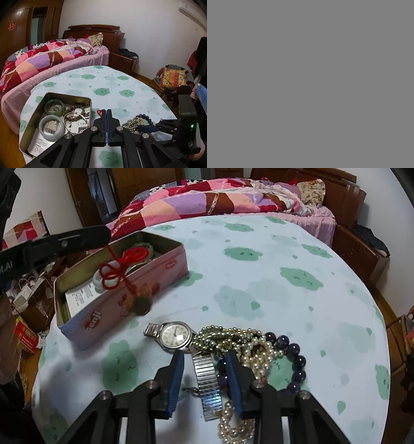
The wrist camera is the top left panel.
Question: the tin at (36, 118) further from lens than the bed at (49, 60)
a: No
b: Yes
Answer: a

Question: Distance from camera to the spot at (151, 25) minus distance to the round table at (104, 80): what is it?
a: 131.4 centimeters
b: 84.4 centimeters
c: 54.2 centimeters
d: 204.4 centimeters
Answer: b

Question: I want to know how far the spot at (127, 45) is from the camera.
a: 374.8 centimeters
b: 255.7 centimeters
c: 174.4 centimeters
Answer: c

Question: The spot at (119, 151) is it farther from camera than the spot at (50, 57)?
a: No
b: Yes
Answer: a

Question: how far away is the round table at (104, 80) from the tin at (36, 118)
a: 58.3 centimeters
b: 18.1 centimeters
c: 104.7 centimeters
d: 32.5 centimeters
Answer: d

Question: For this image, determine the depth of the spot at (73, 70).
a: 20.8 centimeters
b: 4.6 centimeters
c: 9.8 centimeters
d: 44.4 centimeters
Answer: d

